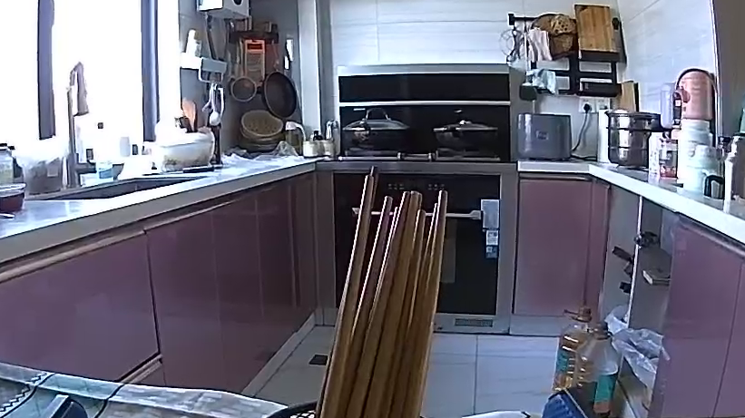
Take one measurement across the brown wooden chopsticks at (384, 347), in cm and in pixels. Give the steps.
Physical size ≈ 4.8 cm
Edges: (334, 337), (429, 357)
Size in the image = sqrt((429 - 334)^2 + (357 - 337)^2) = 97 px
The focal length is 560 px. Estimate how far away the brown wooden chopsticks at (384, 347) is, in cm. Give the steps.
Distance = focal length * physical size / size in the image = 560 * 4.8 / 97 = 27.7 cm
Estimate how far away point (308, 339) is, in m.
2.497
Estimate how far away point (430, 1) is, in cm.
271.0
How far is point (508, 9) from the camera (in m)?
2.601
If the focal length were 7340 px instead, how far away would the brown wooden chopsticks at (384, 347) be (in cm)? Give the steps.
Distance = focal length * physical size / size in the image = 7340 * 4.8 / 97 = 363.2 cm
